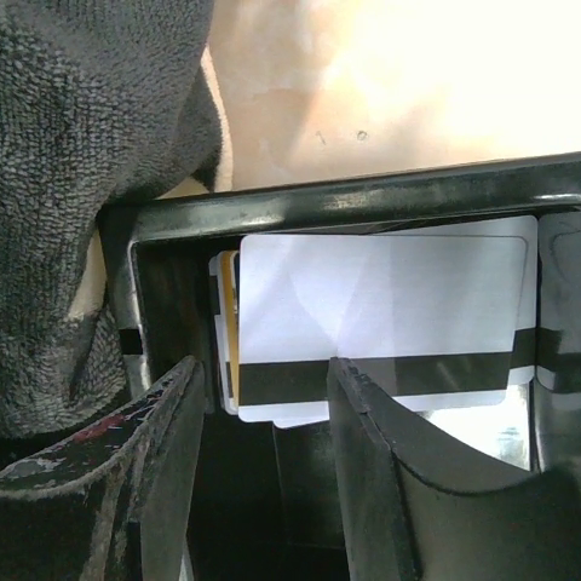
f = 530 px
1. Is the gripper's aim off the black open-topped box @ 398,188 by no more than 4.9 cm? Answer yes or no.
no
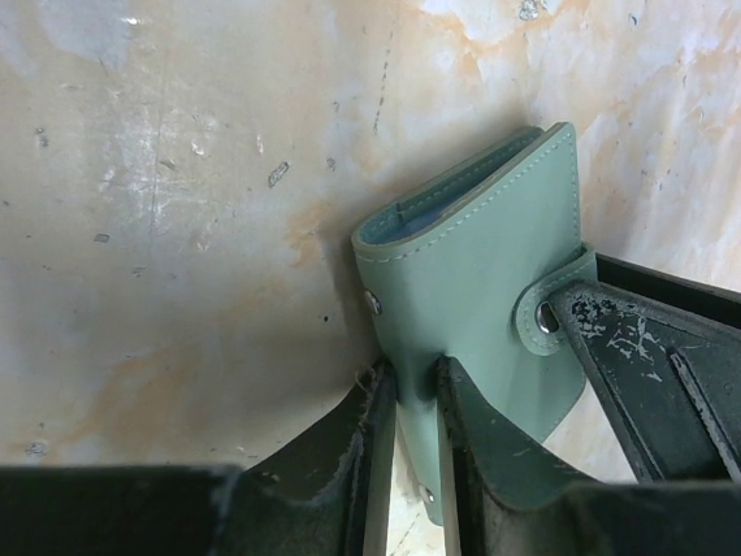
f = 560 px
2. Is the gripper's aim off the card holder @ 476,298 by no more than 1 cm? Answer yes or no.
no
